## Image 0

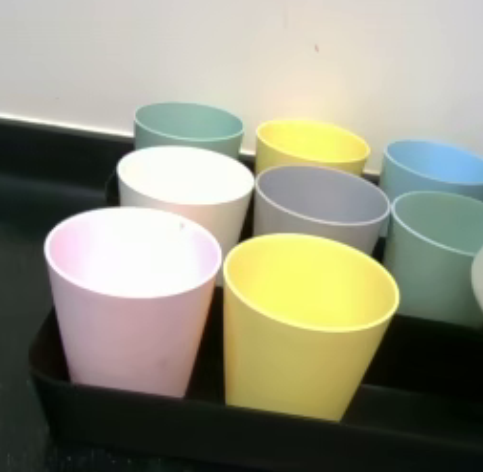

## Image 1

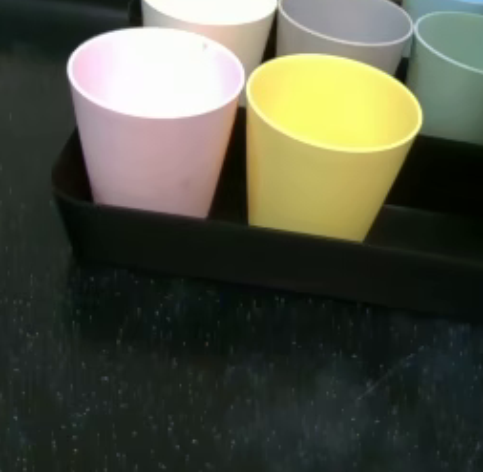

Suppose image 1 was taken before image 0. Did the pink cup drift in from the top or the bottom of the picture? the top
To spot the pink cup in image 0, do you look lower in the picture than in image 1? yes
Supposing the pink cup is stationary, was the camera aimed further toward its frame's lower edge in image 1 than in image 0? yes
